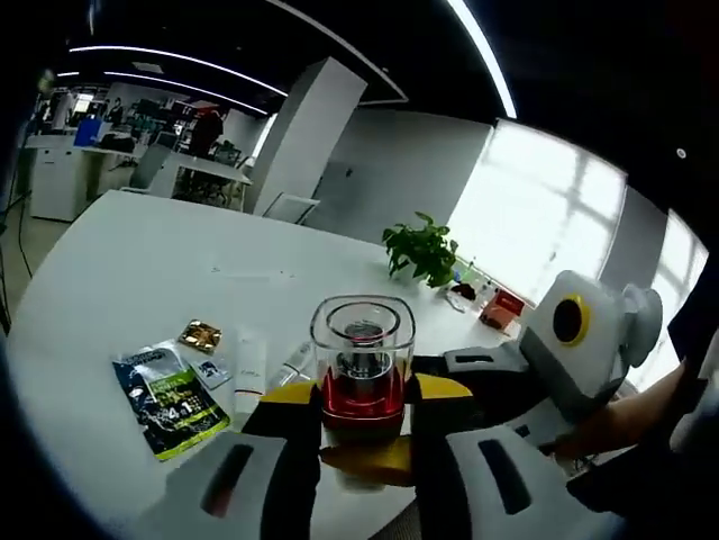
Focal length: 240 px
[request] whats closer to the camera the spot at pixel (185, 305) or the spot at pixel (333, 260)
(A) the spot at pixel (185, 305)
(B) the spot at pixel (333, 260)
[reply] (A) the spot at pixel (185, 305)
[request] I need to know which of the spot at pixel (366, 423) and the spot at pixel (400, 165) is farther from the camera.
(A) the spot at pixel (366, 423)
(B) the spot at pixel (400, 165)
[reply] (B) the spot at pixel (400, 165)
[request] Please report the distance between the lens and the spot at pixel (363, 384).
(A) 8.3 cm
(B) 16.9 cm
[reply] (A) 8.3 cm
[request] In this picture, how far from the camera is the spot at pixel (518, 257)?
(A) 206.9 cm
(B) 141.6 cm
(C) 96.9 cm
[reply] (A) 206.9 cm
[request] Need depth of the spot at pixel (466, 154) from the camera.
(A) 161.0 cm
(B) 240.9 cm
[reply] (B) 240.9 cm
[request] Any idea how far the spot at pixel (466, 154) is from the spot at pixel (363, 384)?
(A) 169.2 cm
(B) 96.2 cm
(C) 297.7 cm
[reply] (C) 297.7 cm
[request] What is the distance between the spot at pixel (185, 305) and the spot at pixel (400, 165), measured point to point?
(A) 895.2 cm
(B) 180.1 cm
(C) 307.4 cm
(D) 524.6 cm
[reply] (C) 307.4 cm
